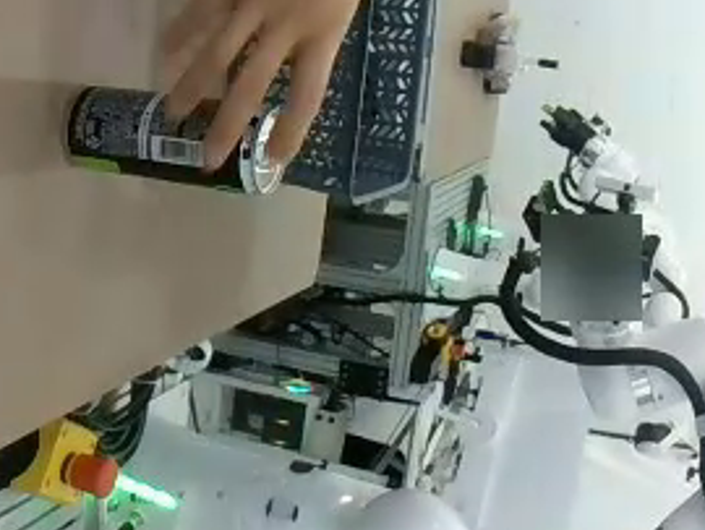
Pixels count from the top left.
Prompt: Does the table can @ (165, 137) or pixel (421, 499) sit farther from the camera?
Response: pixel (421, 499)

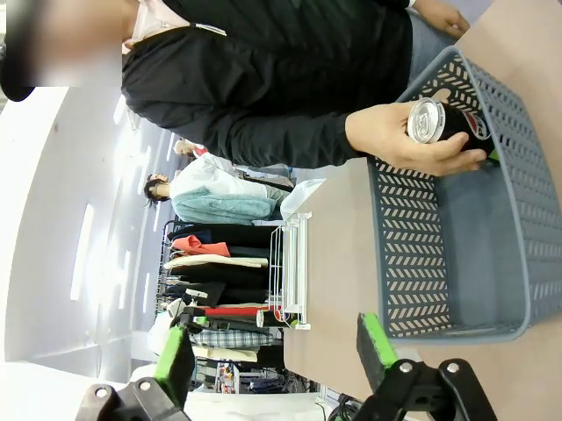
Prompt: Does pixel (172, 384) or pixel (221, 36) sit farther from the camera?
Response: pixel (221, 36)

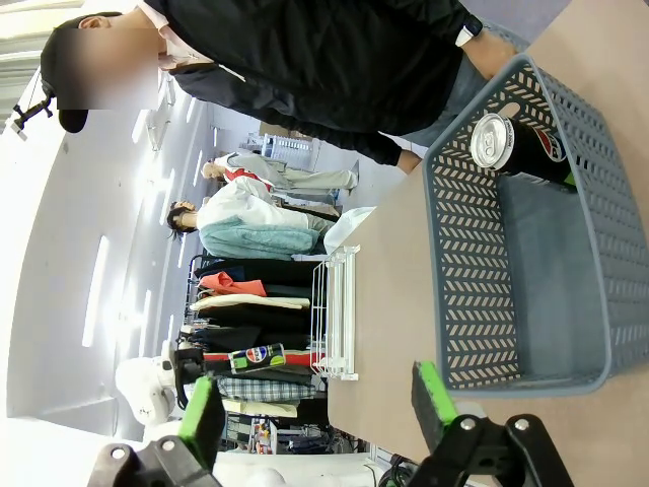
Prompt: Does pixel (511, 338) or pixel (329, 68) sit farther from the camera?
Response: pixel (329, 68)

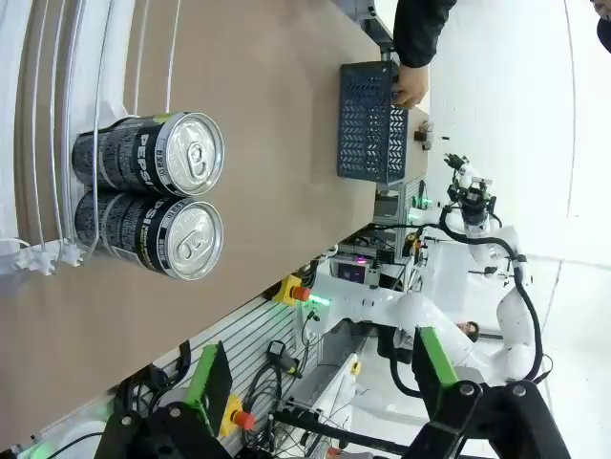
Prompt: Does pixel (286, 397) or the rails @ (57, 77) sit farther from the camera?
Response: pixel (286, 397)

